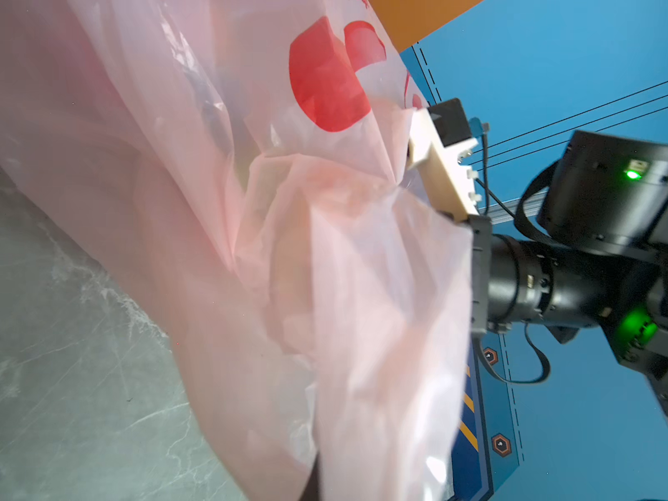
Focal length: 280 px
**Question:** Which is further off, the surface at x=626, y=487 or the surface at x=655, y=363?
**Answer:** the surface at x=626, y=487

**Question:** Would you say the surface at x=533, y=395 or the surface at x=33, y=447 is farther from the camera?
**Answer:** the surface at x=533, y=395

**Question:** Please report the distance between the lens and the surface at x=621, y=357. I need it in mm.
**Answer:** roughly 159 mm

